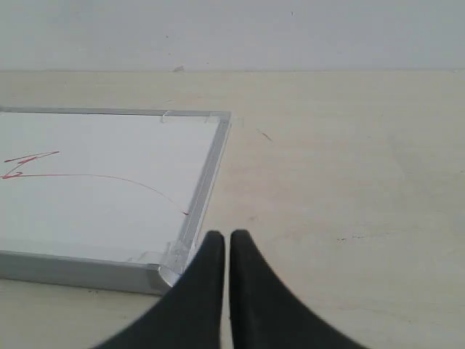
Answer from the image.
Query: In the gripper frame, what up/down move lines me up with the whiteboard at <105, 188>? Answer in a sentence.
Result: The gripper's vertical error to the whiteboard at <105, 188>, expressed in its own frame, is 0.098 meters down.
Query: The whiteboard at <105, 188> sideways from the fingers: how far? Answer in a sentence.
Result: Centering the tool tip on the whiteboard at <105, 188> calls for a sideways translation of 0.136 meters left.
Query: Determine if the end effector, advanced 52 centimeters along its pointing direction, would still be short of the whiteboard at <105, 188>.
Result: No
